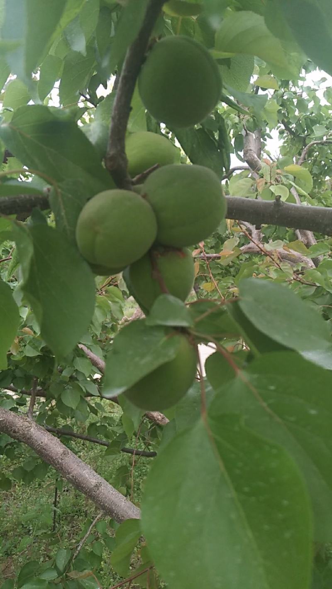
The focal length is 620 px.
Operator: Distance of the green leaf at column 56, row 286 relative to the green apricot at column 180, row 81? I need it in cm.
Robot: Looks like 11.0 centimeters.
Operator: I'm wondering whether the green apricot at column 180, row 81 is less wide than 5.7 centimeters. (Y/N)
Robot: Y
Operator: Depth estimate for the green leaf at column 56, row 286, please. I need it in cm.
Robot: The camera is 26.8 centimeters from the green leaf at column 56, row 286.
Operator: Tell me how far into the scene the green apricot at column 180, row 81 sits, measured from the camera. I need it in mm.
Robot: The camera is 286 millimeters from the green apricot at column 180, row 81.
